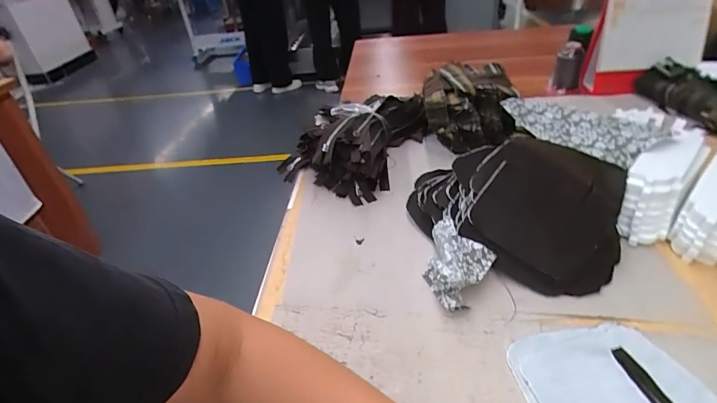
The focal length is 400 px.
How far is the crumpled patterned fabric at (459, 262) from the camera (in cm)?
44.7
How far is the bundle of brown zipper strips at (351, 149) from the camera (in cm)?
69.9
